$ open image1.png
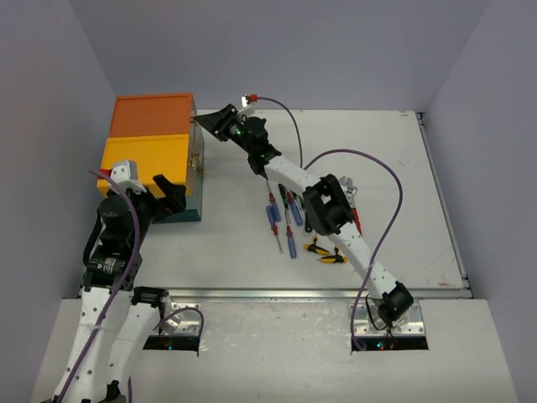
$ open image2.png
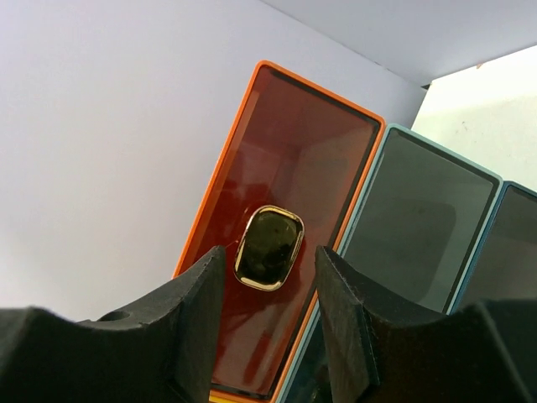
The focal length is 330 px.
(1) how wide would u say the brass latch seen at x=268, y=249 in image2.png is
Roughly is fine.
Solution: Maybe 0.03m.
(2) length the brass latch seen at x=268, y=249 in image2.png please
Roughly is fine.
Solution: Around 0.04m long.
